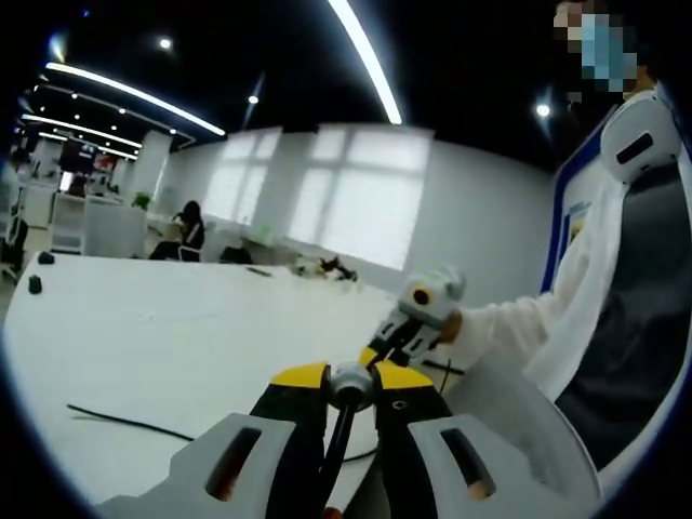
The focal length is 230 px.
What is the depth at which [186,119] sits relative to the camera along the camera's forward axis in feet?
10.276

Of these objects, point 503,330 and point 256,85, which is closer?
point 503,330

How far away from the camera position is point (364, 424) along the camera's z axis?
13.84 inches

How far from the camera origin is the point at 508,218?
6.895ft

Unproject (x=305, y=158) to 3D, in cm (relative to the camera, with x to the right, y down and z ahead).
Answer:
(-61.7, -144.8, 296.3)

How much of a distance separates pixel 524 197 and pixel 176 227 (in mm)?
4470

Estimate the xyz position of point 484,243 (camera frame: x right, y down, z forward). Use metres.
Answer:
(1.487, -0.189, 2.193)

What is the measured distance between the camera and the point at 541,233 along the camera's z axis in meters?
1.945

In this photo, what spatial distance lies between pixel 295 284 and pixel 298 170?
2.185 metres

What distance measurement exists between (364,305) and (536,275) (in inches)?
83.80

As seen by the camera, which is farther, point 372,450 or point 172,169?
point 172,169

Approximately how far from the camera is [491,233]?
217.0 cm

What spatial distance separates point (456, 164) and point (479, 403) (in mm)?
2714

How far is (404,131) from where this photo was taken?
2.533 meters

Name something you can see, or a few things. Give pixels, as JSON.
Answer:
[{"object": "small grey cable gland", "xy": [348, 385]}]

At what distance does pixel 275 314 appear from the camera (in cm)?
80.1

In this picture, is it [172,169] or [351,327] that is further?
[172,169]

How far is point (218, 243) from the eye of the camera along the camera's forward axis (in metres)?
1.714
